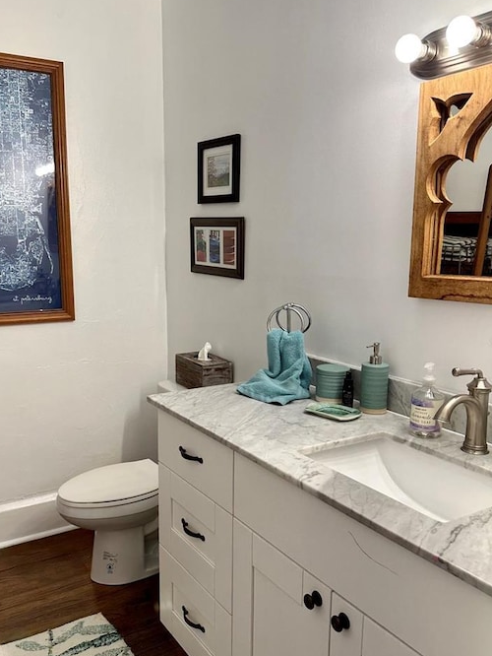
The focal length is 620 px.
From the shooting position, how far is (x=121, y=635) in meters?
2.15

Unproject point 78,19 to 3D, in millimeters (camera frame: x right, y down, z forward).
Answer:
(-738, -1355, 2724)

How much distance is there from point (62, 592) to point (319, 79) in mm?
2138

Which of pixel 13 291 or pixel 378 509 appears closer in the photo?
pixel 378 509

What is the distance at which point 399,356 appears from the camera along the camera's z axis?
188 centimetres

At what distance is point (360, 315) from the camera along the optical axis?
2001mm

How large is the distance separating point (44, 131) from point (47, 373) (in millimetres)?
1083

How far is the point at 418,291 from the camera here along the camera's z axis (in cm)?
176

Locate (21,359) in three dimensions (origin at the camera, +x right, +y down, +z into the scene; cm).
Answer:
(-102, 14, 276)

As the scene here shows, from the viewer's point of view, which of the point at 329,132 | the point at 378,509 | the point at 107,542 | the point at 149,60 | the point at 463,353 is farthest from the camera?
the point at 149,60

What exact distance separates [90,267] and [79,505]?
113 cm

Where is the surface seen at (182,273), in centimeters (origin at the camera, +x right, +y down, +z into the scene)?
(-31, -26, 297)

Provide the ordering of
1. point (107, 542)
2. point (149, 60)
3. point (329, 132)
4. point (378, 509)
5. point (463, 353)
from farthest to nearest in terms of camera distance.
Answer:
point (149, 60), point (107, 542), point (329, 132), point (463, 353), point (378, 509)

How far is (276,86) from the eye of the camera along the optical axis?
2262mm

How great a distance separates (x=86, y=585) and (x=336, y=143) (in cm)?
194

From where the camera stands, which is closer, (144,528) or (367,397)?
(367,397)

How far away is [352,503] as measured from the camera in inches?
49.3

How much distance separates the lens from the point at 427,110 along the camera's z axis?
1684 mm

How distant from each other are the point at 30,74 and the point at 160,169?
711 mm

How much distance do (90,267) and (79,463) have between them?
0.95 m

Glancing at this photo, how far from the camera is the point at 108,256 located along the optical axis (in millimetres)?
2939

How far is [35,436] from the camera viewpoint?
2.83 m

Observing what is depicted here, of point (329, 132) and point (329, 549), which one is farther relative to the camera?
point (329, 132)
